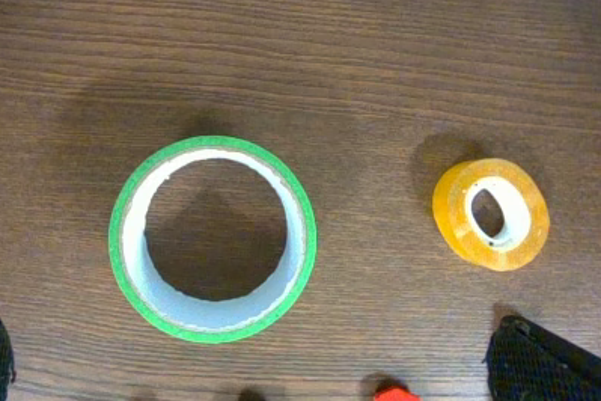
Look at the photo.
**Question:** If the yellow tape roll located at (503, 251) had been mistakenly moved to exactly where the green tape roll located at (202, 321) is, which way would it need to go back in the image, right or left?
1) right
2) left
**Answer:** 1

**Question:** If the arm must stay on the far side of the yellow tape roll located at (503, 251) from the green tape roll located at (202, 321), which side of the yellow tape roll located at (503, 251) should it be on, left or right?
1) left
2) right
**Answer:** 2

